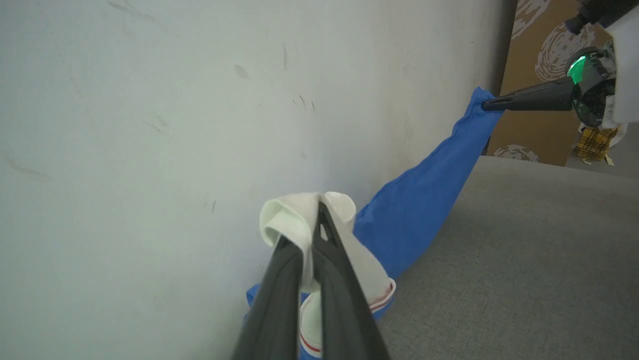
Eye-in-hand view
In camera coordinates, the pale scuffed wall seen at (149, 125) has a depth of 0.225 meters.
The segment joining the spot at pixel (274, 97) and the spot at pixel (348, 68) has a length of 0.128 meters.
The depth of the spot at pixel (111, 66) is 0.195 meters.
The z-distance from the camera to the spot at pixel (348, 68) is 0.356 meters.
